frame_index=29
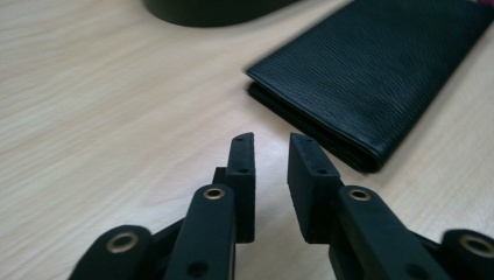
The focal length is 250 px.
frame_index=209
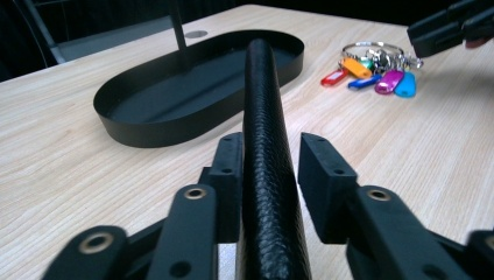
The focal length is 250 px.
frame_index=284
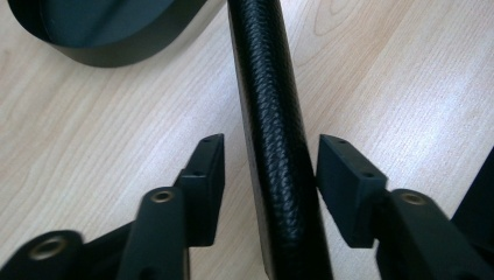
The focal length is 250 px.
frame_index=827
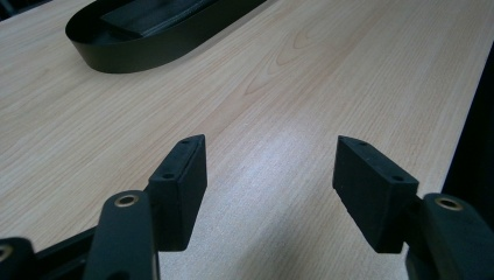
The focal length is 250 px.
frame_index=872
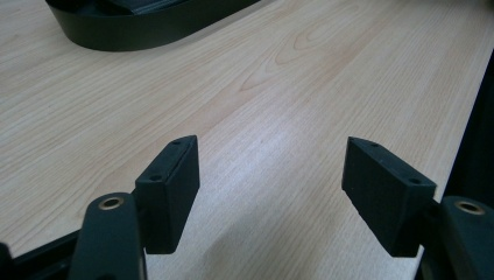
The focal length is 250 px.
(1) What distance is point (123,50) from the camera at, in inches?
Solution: 8.8 in
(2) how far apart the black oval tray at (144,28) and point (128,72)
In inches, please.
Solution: 1.7 in
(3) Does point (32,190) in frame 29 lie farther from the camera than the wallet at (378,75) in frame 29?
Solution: Nope
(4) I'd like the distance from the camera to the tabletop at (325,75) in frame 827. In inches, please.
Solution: 8.1 in
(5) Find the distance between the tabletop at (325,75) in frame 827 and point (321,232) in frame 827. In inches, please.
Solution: 5.1 in
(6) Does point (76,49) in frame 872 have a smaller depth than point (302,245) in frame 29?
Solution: Nope
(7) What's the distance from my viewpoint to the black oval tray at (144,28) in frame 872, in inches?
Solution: 8.4 in
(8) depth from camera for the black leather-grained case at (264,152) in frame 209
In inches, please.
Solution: 3.8 in
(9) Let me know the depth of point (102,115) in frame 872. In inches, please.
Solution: 6.8 in
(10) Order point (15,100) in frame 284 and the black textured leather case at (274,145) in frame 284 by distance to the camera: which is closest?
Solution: The black textured leather case at (274,145) in frame 284
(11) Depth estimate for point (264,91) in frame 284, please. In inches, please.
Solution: 3.8 in
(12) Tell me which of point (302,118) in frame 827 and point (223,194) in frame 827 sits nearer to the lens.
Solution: Point (223,194) in frame 827
